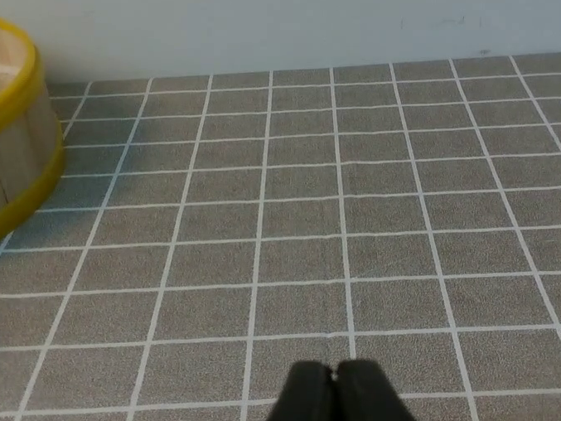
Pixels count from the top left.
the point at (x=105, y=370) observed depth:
34cm
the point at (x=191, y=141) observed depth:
51cm
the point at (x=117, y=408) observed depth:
32cm
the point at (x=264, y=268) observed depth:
39cm
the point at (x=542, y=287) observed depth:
36cm
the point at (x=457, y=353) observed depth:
33cm
